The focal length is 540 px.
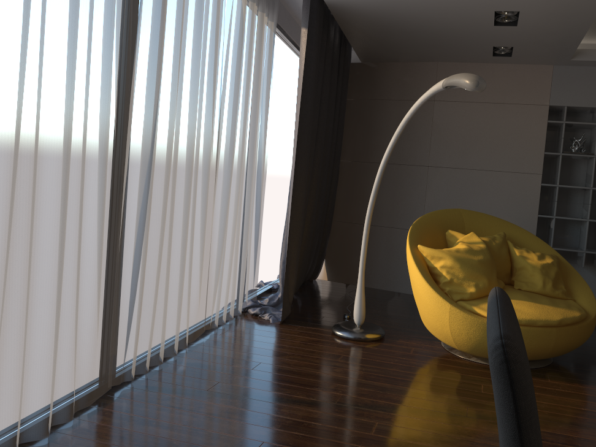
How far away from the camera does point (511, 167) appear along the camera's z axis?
5336mm

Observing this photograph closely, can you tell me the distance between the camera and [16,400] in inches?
82.9

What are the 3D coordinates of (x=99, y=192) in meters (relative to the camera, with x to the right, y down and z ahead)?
(-0.85, -0.13, 2.44)

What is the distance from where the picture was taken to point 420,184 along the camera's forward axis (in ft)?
18.6

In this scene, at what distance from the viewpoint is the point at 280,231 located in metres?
5.66

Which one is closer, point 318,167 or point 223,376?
point 223,376

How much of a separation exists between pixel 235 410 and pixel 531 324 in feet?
6.23

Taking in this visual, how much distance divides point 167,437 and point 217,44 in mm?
2276

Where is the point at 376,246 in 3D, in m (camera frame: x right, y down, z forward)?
(0.88, 0.26, 5.94)

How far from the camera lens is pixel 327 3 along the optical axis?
4.14 metres

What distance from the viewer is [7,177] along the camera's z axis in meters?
1.94

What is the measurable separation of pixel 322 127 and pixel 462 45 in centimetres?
150

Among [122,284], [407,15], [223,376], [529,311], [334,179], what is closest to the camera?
[122,284]

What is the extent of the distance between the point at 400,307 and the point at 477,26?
260 cm

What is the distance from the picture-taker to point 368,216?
13.1 ft

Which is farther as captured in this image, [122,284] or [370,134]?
[370,134]

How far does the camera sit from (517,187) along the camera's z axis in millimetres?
5326

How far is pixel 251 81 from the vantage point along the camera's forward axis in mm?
4236

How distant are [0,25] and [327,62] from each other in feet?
11.0

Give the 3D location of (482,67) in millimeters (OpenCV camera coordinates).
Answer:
(1908, -1619, 5388)

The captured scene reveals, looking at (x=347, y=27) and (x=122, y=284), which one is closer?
(x=122, y=284)

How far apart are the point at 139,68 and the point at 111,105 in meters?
0.34

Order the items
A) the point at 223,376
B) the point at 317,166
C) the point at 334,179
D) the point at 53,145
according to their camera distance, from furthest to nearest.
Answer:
the point at 334,179, the point at 317,166, the point at 223,376, the point at 53,145
